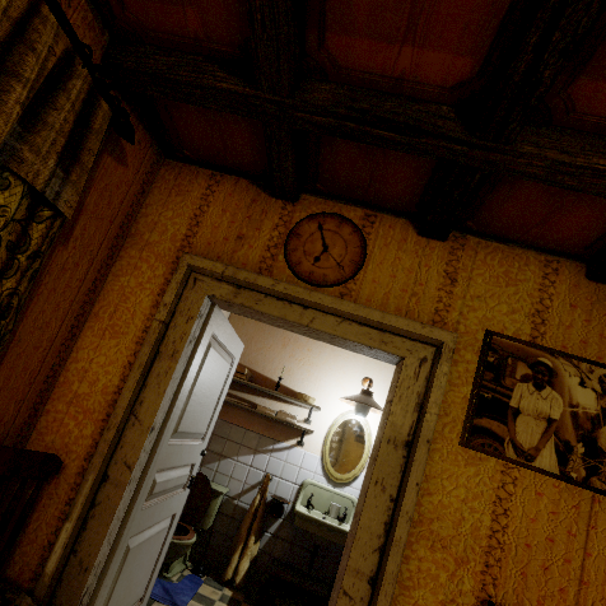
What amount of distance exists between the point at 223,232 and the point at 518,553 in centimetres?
213

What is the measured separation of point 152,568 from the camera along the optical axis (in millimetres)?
2635

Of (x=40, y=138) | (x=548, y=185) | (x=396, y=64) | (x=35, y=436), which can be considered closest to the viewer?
(x=40, y=138)

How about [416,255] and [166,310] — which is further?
[416,255]

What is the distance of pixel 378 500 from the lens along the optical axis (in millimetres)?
1888

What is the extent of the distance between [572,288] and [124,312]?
2375mm

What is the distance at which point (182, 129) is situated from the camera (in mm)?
2273

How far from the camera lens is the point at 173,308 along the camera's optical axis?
2.19 meters

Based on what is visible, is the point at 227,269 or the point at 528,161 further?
the point at 227,269

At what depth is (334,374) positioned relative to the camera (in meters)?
4.74

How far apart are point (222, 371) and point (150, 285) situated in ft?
3.06

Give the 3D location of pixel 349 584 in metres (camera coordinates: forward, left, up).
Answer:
(1.77, -0.20, -1.25)

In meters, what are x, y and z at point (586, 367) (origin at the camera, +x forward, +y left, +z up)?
(2.09, -1.35, -0.32)

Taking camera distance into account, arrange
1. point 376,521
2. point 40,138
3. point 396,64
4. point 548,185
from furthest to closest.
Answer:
point 376,521 > point 548,185 > point 396,64 > point 40,138

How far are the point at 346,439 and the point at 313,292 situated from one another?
2.80 meters

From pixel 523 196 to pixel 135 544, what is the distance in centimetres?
270

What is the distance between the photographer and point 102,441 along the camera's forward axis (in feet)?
6.32

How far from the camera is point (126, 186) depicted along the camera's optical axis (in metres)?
2.22

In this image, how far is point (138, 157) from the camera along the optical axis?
2.25 meters

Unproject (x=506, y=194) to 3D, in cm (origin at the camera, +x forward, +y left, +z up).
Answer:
(201, -93, 50)

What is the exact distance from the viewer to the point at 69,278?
196 cm

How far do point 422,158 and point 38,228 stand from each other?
5.43ft

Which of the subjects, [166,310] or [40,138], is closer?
[40,138]
